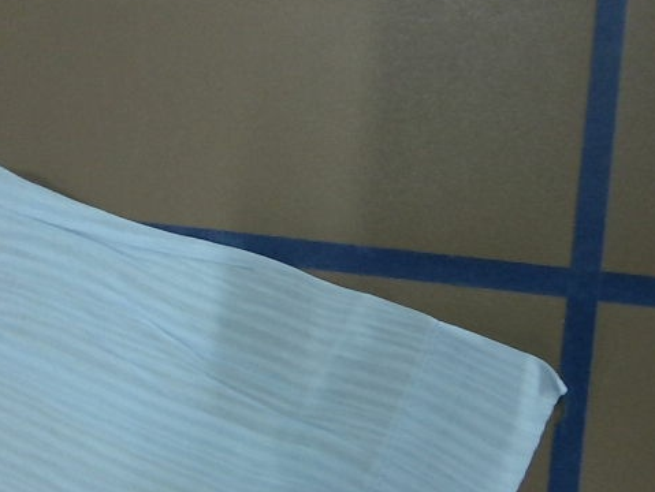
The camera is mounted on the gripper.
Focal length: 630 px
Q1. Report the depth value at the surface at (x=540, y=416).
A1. 19.9 cm

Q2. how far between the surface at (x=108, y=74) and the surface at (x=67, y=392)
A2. 11.4 cm

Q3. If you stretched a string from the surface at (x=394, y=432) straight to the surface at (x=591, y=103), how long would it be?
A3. 12.8 cm

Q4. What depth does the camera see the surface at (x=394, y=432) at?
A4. 20.5 cm

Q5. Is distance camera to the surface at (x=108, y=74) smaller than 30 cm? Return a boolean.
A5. true

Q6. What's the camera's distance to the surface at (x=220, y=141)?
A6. 22.6 cm

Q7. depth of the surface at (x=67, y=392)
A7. 22.5 cm

